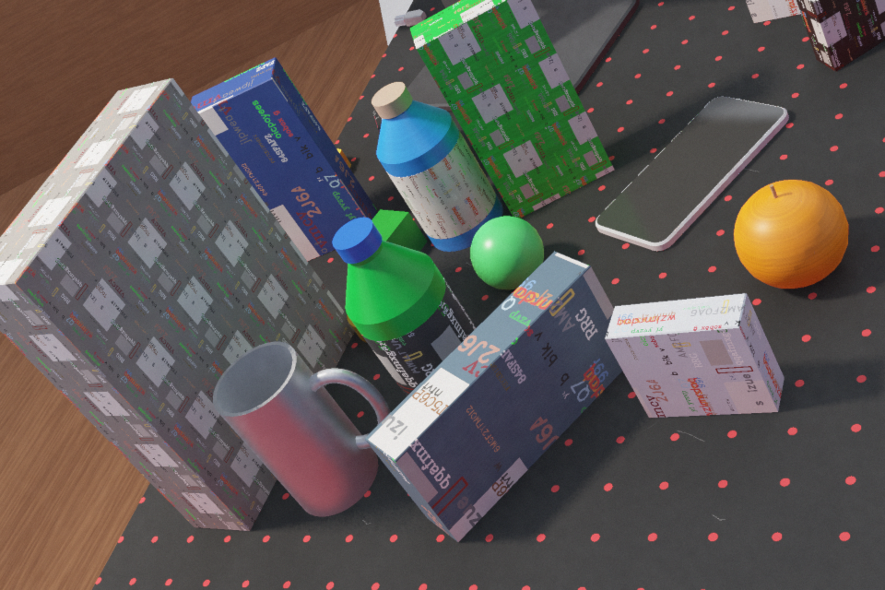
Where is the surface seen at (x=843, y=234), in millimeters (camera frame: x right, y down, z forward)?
(256, -39, 776)

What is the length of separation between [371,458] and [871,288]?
360mm

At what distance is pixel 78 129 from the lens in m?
3.735

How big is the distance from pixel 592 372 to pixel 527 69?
25.8 cm

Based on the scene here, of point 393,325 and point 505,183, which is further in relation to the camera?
point 505,183

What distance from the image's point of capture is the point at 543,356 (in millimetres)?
784

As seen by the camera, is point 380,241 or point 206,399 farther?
point 206,399

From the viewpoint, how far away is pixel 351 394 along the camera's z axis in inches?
37.50

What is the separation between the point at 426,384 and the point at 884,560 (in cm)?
29.0

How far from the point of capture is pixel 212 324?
0.874m

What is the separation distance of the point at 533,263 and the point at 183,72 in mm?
2945

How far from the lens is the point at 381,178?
116.7 centimetres

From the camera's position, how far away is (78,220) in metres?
0.782

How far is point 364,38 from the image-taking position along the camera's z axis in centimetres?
340.1

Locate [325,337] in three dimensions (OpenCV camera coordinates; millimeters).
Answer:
(-94, 34, 978)

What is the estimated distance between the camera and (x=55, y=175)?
0.830 meters
